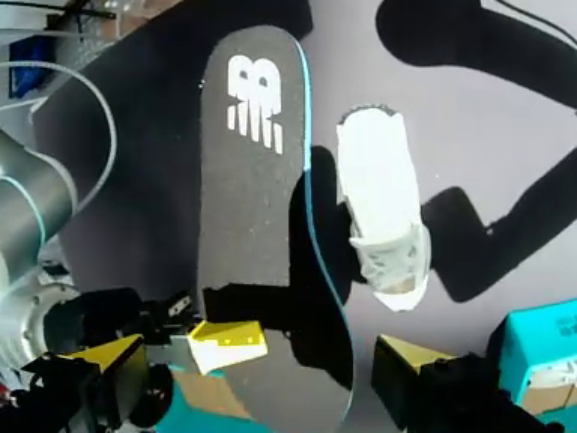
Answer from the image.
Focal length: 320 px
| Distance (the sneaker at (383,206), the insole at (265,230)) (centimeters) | 23.1 |
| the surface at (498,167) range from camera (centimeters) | 38.4 |
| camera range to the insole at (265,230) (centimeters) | 15.8 |
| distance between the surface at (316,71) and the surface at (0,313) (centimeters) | 49.9 |
